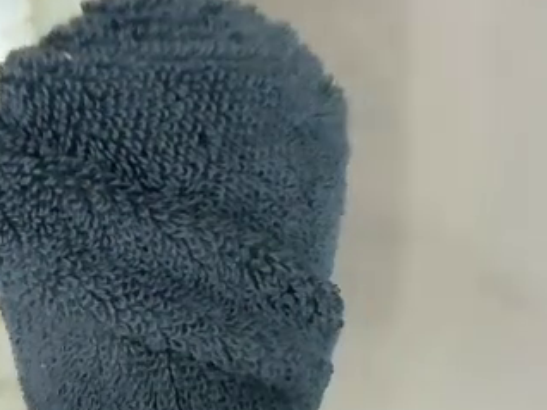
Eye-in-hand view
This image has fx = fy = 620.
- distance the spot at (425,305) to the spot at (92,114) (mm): 346
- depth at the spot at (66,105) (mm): 88
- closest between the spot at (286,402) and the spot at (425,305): spot at (286,402)
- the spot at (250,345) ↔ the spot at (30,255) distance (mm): 38
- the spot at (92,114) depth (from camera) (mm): 89
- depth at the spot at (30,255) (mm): 90
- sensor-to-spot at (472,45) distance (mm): 339
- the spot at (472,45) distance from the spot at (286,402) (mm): 288
